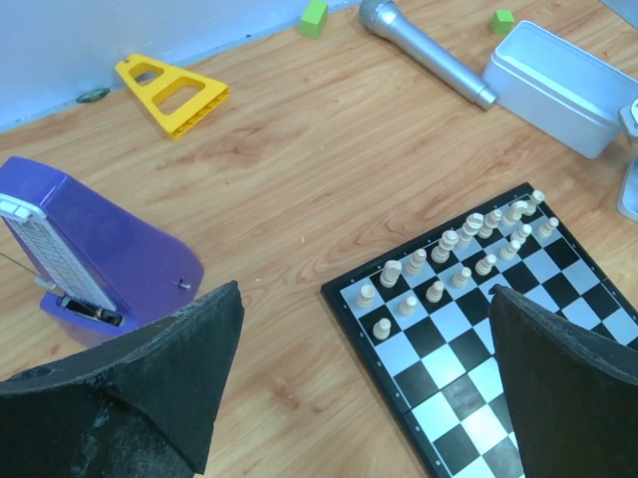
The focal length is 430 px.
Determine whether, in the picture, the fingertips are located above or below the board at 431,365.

Above.

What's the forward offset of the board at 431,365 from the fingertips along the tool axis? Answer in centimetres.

8.4 cm.

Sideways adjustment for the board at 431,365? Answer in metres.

Right: 0.059 m.

